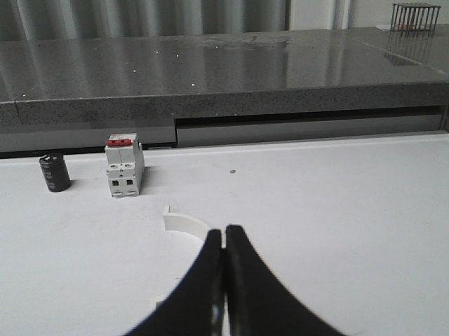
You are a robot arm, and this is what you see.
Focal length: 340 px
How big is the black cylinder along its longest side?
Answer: 5.1 cm
